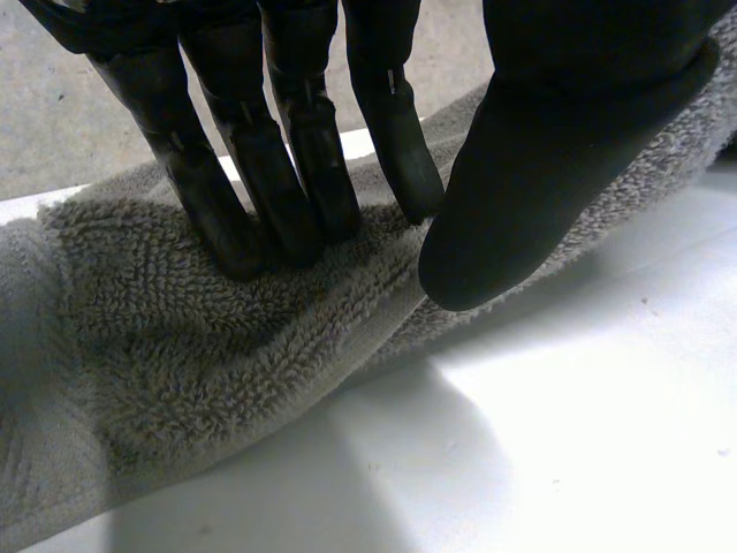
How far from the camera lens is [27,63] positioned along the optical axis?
49.5 centimetres

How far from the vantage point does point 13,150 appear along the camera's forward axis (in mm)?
516

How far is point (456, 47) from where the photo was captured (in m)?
0.710

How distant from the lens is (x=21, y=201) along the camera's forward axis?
20.50 inches

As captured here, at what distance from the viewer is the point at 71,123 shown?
53.1cm

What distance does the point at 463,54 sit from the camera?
0.720m

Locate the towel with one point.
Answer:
[173,345]

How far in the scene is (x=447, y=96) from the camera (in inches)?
28.91
